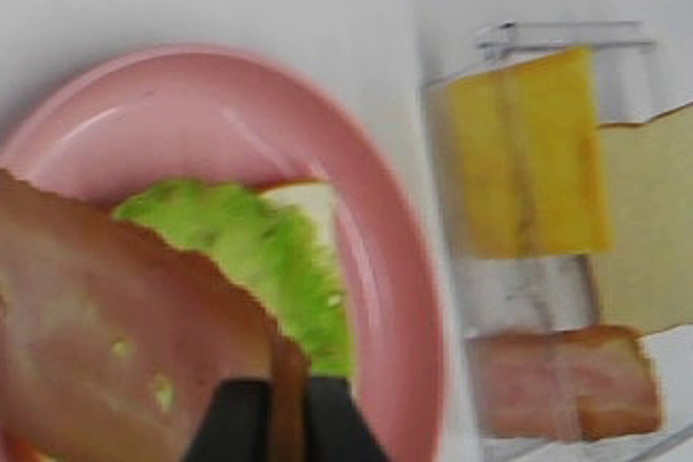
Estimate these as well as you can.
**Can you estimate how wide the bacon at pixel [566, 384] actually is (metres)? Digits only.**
0.043

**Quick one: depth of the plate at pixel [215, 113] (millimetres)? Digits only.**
380

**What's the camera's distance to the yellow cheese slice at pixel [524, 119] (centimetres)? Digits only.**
43.1

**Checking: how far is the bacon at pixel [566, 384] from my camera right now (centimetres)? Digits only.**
42.6

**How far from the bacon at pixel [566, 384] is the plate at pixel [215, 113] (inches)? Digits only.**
7.2

